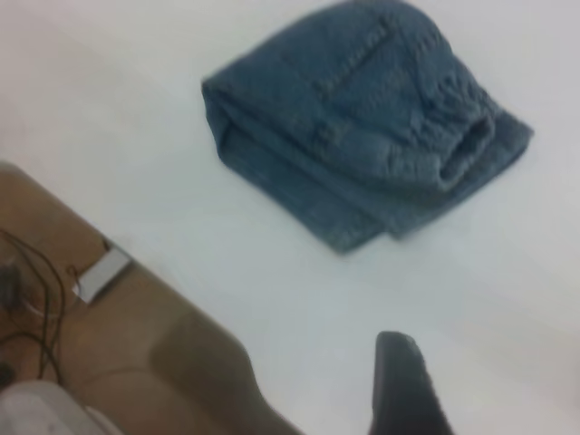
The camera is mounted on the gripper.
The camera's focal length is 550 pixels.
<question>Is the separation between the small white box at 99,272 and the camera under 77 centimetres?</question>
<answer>Yes.</answer>
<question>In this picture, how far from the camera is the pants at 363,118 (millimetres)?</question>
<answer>551 millimetres.</answer>
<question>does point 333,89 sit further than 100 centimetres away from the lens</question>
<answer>No.</answer>
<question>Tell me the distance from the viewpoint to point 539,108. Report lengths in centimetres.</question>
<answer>57.7 centimetres.</answer>
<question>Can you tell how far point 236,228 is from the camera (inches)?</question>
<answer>20.4 inches.</answer>
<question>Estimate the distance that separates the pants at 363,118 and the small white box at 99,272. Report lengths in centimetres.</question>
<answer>29.3 centimetres.</answer>
